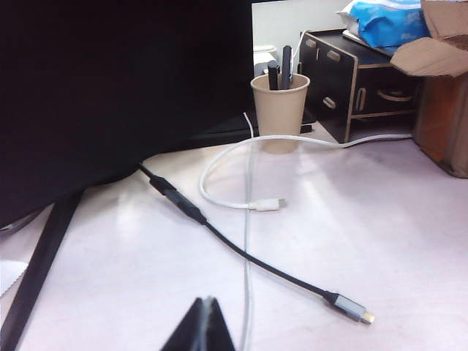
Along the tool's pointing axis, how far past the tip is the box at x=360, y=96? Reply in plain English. To be level with the box at x=360, y=96, the gripper must still advance 356 mm.
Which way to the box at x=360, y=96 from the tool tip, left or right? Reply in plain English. To reach the box at x=360, y=96, the hand has to go right.
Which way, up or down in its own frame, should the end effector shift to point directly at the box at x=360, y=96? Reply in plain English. In the gripper's own frame, the vertical direction toward the box at x=360, y=96 is down.
